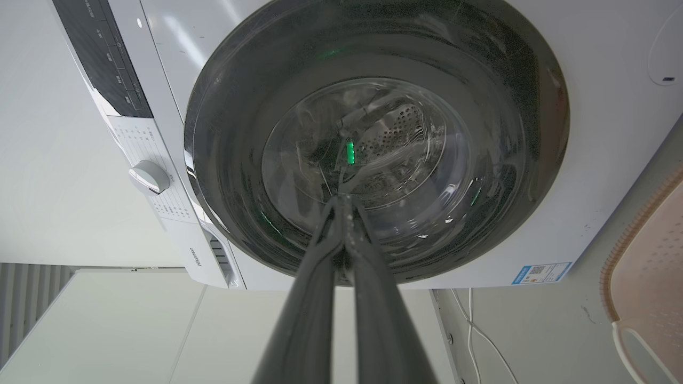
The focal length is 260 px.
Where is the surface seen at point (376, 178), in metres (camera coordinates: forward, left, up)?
(0.442, -0.063, 0.018)

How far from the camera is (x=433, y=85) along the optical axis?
0.949 feet

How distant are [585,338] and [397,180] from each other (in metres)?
0.557

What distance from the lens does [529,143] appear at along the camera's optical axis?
0.317 metres

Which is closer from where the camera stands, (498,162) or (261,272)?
(498,162)

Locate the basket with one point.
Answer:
[651,261]

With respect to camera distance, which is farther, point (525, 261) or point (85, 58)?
point (525, 261)

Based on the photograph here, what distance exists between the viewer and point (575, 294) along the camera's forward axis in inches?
22.33

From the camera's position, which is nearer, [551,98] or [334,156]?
[551,98]

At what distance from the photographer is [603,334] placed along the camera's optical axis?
493 millimetres

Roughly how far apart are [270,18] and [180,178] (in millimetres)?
301

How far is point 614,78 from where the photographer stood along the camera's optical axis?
0.325m

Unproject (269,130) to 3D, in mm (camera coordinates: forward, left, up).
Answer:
(329, 88, 73)

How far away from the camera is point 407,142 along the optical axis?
395 millimetres

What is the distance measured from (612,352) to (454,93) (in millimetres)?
607

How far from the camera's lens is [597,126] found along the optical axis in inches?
14.27

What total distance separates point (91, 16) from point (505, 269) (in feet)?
2.612

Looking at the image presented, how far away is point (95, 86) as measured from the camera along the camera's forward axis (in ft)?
1.168
